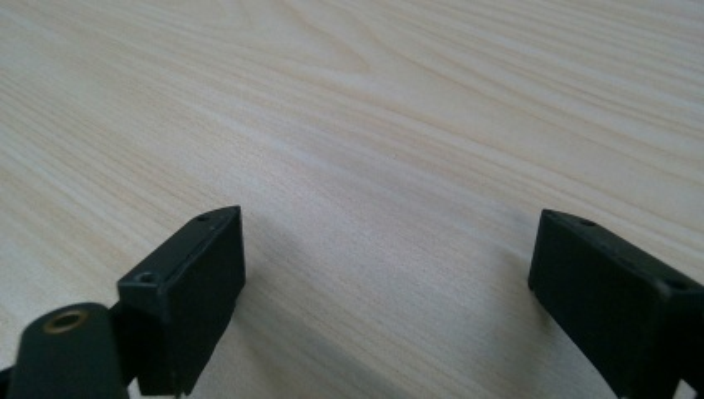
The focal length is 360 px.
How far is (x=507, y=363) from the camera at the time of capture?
0.095 m

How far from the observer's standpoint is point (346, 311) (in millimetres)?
101

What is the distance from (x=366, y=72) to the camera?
144 mm

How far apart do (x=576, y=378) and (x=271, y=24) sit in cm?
16.8

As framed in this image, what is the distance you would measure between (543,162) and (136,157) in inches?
5.55

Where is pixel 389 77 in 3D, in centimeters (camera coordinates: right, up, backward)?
(1.5, 4.8, -14.3)

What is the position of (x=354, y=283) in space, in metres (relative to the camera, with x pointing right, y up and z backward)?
(0.001, -0.024, -0.105)

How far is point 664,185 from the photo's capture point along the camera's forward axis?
0.120 metres

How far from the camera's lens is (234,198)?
0.385 feet

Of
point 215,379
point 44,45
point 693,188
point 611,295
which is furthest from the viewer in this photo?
point 44,45

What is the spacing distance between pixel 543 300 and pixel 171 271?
0.090 metres

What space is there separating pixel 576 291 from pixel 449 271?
0.037 metres

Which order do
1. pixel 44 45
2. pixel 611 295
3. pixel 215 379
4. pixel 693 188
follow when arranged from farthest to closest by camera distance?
pixel 44 45 → pixel 693 188 → pixel 215 379 → pixel 611 295

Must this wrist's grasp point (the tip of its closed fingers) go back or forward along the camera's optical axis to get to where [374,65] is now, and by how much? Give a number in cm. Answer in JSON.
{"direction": "forward", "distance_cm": 3.3}

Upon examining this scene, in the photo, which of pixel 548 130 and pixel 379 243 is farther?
pixel 548 130

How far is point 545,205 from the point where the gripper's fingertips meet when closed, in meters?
0.055

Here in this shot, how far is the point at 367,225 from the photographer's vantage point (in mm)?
113

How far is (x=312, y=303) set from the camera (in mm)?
102

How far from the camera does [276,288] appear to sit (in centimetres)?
10.4

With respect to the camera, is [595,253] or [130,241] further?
[130,241]

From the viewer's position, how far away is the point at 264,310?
0.101 metres

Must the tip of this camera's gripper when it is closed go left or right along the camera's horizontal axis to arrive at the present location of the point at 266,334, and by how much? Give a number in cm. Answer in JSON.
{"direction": "left", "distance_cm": 3.2}

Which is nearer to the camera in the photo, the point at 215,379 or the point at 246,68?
the point at 215,379

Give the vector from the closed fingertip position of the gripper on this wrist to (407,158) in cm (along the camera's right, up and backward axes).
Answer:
(1.1, 2.0, -1.2)

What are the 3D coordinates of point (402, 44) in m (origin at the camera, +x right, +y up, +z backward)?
(0.022, 0.065, -0.152)

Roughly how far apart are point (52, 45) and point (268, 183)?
0.391 ft
